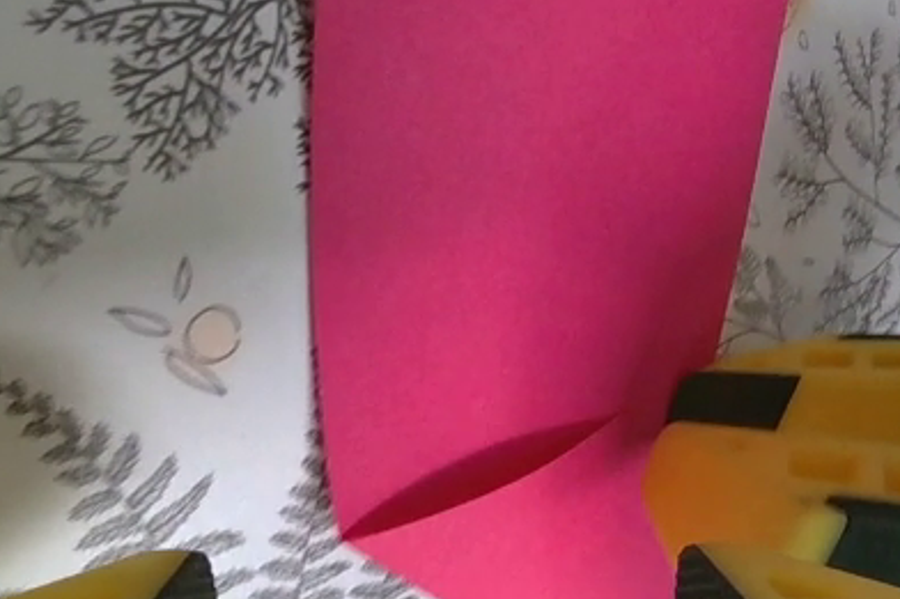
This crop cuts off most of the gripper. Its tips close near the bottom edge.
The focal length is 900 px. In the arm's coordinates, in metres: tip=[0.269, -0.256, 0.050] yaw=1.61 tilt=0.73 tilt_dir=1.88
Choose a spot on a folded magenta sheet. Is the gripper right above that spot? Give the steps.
Folded magenta sheet: at (536, 120)
Where the gripper would land: (268, 462)
Error right in the picture ≈ 0.045 m
Error up in the picture ≈ 0.042 m
Picture right, in the arm's axes = (cos(yaw), sin(yaw)) = (cos(1.61), sin(1.61)) = (-0.039, 0.999)
Picture up, in the arm's axes = (-sin(yaw), cos(yaw)) = (-0.999, -0.039)
Move = error right × picture right + error up × picture up = 0.045 × (-0.039, 0.999) + 0.042 × (-0.999, -0.039) = (-0.044, 0.043) m
New position = tip + move = (0.269, -0.256) + (-0.044, 0.043) = (0.225, -0.213) m
Length of the move = √((-0.044)² + 0.043²) = 0.062 m
Lined up (within 0.02 m)? 0.062 ≥ 0.02, so no
